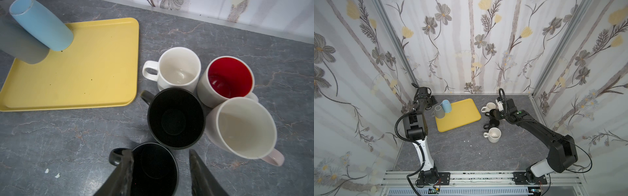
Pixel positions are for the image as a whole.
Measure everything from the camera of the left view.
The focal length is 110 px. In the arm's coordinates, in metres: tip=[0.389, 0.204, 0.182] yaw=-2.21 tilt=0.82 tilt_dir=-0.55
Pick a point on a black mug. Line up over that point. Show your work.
Black mug: pixel (152, 168)
Spot straight below the gripper: (163, 149)
Error right in the picture: about -0.029 m
Error up in the picture: about -0.041 m
Picture right, in the arm's axes = (cos(yaw), sin(yaw)) = (cos(-2.21), sin(-2.21)) = (-0.597, -0.803)
Picture up, in the arm's axes = (-sin(yaw), cos(yaw)) = (0.803, -0.597)
Move = error right * picture right + error up * picture up = -0.029 * (-0.597, -0.803) + (-0.041) * (0.803, -0.597) = (-0.016, 0.048) m
Goal = tip + move = (0.389, 0.204) + (-0.016, 0.048) = (0.373, 0.252) m
Distance to move = sqrt((-0.016)^2 + 0.048^2) = 0.051 m
Lined up to begin with (within 0.02 m)? 0.051 >= 0.02, so no
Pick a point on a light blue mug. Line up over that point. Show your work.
Light blue mug: pixel (42, 29)
Spot straight below the gripper: (163, 149)
Error right in the picture: about -0.310 m
Error up in the picture: about 0.263 m
Picture right, in the arm's axes = (cos(yaw), sin(yaw)) = (cos(-2.21), sin(-2.21)) = (-0.597, -0.803)
Picture up, in the arm's axes = (-sin(yaw), cos(yaw)) = (0.803, -0.597)
Move = error right * picture right + error up * picture up = -0.310 * (-0.597, -0.803) + 0.263 * (0.803, -0.597) = (0.396, 0.092) m
Goal = tip + move = (0.389, 0.204) + (0.396, 0.092) = (0.785, 0.296) m
Distance to move = sqrt(0.396^2 + 0.092^2) = 0.407 m
Lined up to begin with (within 0.02 m)? 0.407 >= 0.02, so no
